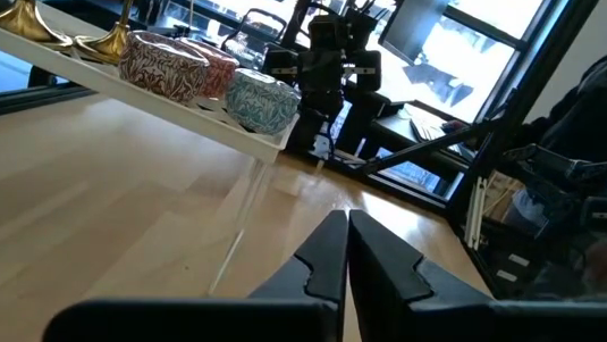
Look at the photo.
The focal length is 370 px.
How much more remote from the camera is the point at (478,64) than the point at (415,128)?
approximately 83.1 inches
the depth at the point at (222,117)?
approximately 11.9 inches
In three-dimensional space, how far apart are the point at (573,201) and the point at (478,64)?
approximately 118.0 inches
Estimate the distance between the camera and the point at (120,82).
approximately 10.3 inches
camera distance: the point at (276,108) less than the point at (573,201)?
yes
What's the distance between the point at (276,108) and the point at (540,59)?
approximately 23.9 inches
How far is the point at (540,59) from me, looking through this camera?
approximately 26.2 inches
